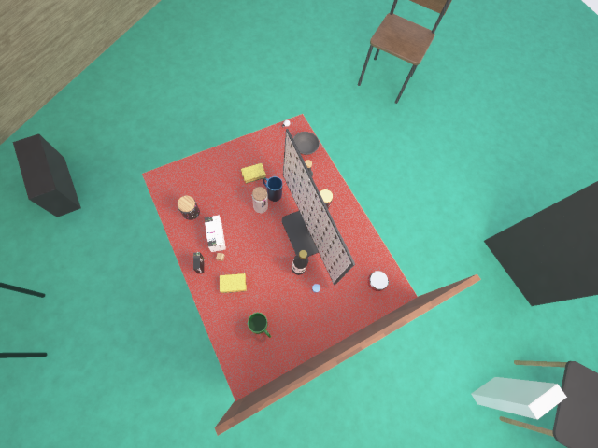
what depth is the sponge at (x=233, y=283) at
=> 1.36 m
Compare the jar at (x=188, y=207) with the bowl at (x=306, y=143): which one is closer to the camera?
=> the jar
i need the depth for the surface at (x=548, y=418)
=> 2.14 m
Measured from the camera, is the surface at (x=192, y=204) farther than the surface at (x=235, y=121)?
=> no
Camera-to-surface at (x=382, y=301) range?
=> 1.42 m
